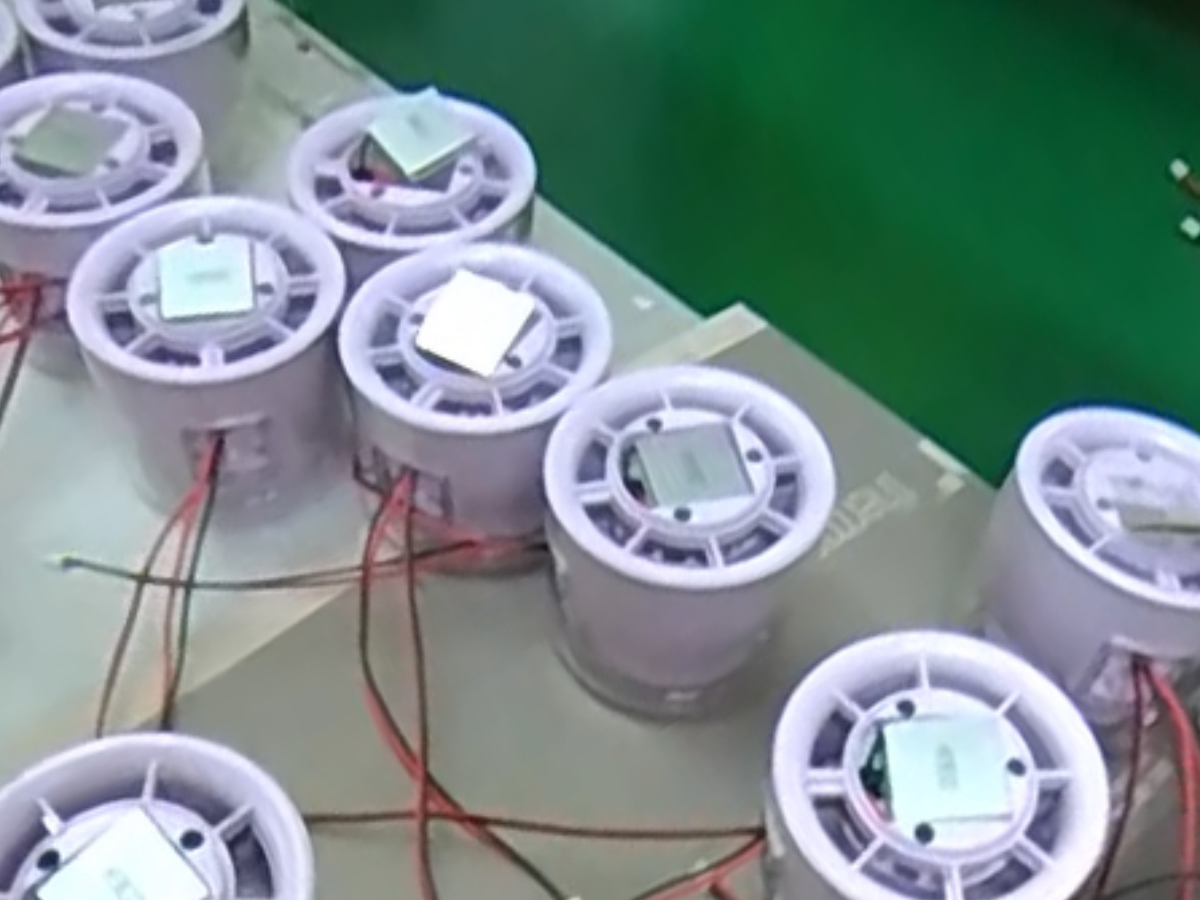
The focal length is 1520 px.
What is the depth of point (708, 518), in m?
0.302
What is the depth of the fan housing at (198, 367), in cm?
35.1
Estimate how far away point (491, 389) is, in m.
0.321
